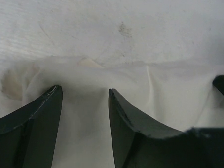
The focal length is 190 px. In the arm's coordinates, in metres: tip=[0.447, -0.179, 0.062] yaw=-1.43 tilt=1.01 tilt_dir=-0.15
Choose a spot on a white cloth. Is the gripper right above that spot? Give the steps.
White cloth: pixel (170, 92)
Where the gripper would land: (71, 90)
Error right in the picture ≈ 0.114 m
Error up in the picture ≈ -0.004 m
Picture right, in the arm's axes = (cos(yaw), sin(yaw)) = (cos(-1.43), sin(-1.43)) = (0.140, -0.990)
Picture up, in the arm's axes = (-sin(yaw), cos(yaw)) = (0.990, 0.140)
Move = error right × picture right + error up × picture up = 0.114 × (0.140, -0.990) + (-0.004) × (0.990, 0.140) = (0.012, -0.113) m
New position = tip + move = (0.447, -0.179) + (0.012, -0.113) = (0.459, -0.292) m
Length of the move = √(0.012² + (-0.113)²) = 0.114 m
Lined up (within 0.02 m)? 0.114 ≥ 0.02, so no
